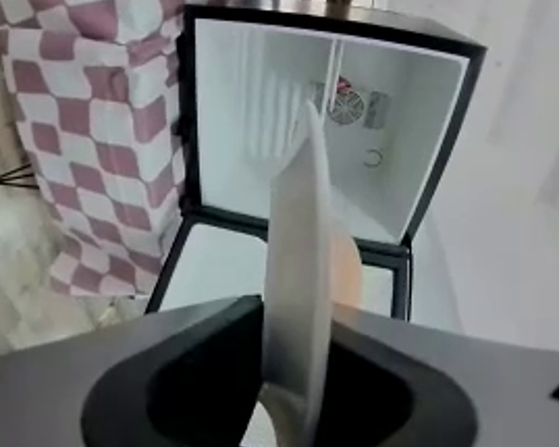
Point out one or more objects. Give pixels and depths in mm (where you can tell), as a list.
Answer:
- egg [348,269]
- plate [298,281]: 93 mm

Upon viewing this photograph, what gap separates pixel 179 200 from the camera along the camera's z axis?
63.2cm

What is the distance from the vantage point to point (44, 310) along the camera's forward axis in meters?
1.210

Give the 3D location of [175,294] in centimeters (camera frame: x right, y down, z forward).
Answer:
(-17.2, 12.3, 52.2)

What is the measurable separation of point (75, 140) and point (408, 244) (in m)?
0.646

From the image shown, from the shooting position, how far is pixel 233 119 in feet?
2.205

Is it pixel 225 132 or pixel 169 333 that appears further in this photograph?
pixel 225 132

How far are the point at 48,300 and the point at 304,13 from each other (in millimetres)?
1505

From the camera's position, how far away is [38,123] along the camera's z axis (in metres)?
0.474

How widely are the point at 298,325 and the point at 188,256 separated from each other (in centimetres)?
48.3

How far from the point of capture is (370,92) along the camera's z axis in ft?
2.002

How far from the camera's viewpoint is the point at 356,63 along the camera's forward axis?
574 mm

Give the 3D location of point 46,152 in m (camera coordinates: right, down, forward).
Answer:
(-0.456, -0.118, 0.516)

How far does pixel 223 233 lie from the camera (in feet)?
1.851

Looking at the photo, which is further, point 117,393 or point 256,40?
point 256,40

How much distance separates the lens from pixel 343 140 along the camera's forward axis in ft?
2.298

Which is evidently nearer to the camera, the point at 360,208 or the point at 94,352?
the point at 94,352

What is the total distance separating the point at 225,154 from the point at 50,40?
41.5 centimetres
